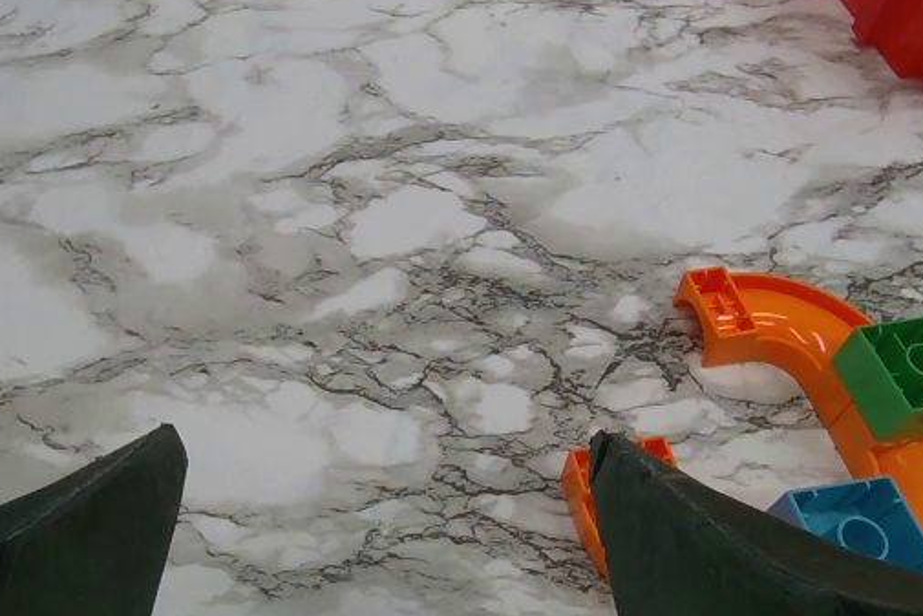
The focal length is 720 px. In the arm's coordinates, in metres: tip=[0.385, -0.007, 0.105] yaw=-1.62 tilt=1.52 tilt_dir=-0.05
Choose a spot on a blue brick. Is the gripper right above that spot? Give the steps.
Blue brick: pixel (867, 518)
Spot straight below the gripper: (400, 596)
Offset right in the picture ≈ 0.132 m
Offset up in the picture ≈ 0.009 m
Picture right, in the arm's axes = (cos(yaw), sin(yaw)) = (cos(-1.62), sin(-1.62)) = (-0.049, -0.999)
Picture up, in the arm's axes = (-sin(yaw), cos(yaw)) = (0.999, -0.049)
Move = offset right × picture right + offset up × picture up = 0.132 × (-0.049, -0.999) + 0.009 × (0.999, -0.049) = (0.003, -0.132) m
Target = tip + move = (0.385, -0.007) + (0.003, -0.132) = (0.388, -0.139) m
Length of the move = √(0.003² + (-0.132)²) = 0.132 m
Lined up (within 0.02 m)? 0.132 ≥ 0.02, so no
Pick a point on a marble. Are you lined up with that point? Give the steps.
Marble: pixel (355, 212)
Spot straight below the gripper: (400, 596)
Offset right in the picture ≈ -0.020 m
Offset up in the picture ≈ 0.165 m
Picture right, in the arm's axes = (cos(yaw), sin(yaw)) = (cos(-1.62), sin(-1.62)) = (-0.049, -0.999)
Picture up, in the arm's axes = (-sin(yaw), cos(yaw)) = (0.999, -0.049)
Move = offset right × picture right + offset up × picture up = -0.020 × (-0.049, -0.999) + 0.165 × (0.999, -0.049) = (0.166, 0.012) m
Target = tip + move = (0.385, -0.007) + (0.166, 0.012) = (0.551, 0.005) m
Length of the move = √(0.166² + 0.012²) = 0.166 m
Lined up (within 0.02 m)? 0.166 ≥ 0.02, so no
